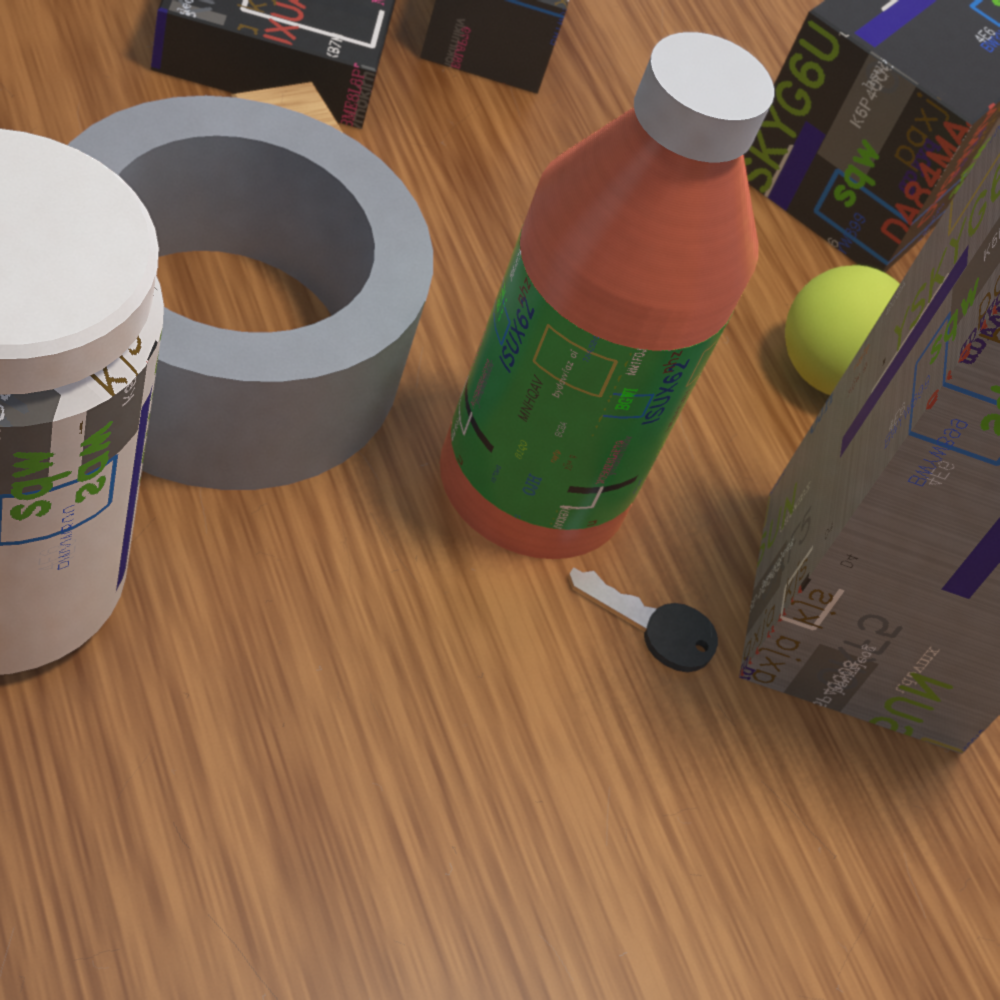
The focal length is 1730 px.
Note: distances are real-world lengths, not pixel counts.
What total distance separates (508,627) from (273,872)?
10.1cm

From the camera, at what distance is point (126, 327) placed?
1.171ft

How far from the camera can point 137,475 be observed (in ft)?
1.348

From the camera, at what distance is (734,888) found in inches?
17.84

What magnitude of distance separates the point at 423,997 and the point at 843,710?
0.153 m

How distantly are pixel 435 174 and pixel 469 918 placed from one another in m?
0.268

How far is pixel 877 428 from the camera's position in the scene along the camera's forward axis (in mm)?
436

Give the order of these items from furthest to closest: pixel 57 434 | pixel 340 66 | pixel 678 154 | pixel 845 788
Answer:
pixel 340 66 → pixel 845 788 → pixel 678 154 → pixel 57 434

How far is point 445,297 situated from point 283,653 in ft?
0.482

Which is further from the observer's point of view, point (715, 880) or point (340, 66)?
point (340, 66)

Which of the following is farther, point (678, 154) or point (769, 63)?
point (769, 63)

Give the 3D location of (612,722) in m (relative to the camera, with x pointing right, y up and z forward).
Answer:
(0.031, -0.061, 0.474)

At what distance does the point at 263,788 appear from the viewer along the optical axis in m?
0.436

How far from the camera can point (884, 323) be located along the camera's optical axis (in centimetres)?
46.6

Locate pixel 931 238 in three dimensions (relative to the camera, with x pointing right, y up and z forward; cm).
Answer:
(11.2, 6.8, 44.8)

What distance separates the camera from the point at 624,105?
0.636 m

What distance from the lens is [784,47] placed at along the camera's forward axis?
2.242ft

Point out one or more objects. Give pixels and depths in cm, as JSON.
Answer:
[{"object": "bottle", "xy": [611, 306], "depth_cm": 42.1}]
